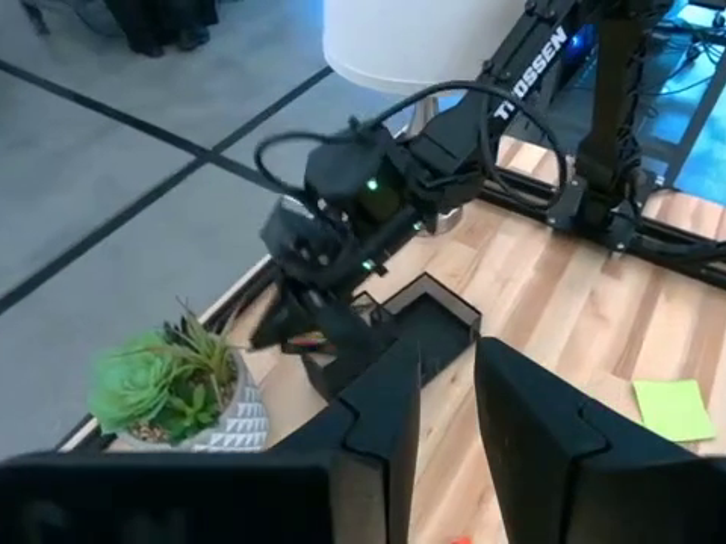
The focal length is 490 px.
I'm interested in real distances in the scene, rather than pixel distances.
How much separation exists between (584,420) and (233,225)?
2.09m

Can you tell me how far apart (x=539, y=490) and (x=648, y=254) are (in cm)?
75.4

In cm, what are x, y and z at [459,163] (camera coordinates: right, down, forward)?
(8.4, -9.4, 42.0)

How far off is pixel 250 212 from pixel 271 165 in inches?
13.03

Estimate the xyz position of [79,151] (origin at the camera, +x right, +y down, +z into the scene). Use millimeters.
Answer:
(-1360, -580, 2478)

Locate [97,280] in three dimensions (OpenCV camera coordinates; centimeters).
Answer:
(-98.5, 3.2, 191.1)

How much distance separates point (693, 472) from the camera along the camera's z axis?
0.116ft

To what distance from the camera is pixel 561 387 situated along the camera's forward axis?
76 millimetres

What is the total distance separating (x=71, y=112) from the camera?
272.8 centimetres

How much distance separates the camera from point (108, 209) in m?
2.18

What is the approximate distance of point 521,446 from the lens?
0.07m

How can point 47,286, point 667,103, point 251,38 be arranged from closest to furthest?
1. point 47,286
2. point 667,103
3. point 251,38

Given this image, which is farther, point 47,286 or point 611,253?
point 47,286

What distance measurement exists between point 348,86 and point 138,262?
58.65 inches

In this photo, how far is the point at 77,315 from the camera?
1813mm

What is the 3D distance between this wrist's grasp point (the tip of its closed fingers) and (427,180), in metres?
0.33

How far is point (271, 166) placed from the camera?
2317mm

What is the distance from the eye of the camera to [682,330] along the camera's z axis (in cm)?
62.3

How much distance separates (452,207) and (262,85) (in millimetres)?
2649

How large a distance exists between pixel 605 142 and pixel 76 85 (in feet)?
10.35

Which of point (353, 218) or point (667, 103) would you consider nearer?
point (353, 218)

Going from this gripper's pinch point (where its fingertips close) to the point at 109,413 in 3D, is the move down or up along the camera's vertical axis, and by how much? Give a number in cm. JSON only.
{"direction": "down", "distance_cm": 10.6}

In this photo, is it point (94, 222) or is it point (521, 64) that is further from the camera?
point (94, 222)

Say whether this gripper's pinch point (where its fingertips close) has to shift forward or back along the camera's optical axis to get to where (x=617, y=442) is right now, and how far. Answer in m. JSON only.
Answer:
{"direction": "back", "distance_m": 0.049}

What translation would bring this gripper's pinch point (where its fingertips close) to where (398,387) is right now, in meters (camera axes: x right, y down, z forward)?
(-0.014, -0.002, -0.030)

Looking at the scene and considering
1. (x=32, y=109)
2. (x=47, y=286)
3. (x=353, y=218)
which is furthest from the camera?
(x=32, y=109)

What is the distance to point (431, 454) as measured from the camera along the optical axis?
21.50 inches
